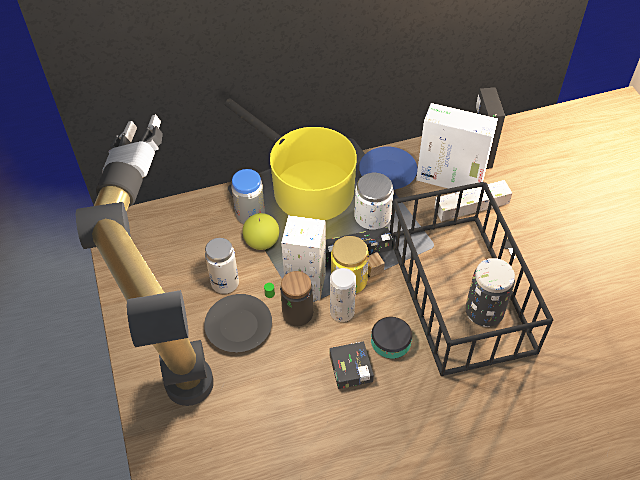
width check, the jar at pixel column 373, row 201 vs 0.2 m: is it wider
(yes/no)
No.
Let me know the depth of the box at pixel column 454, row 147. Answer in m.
1.82
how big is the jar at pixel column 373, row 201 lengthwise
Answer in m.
0.13
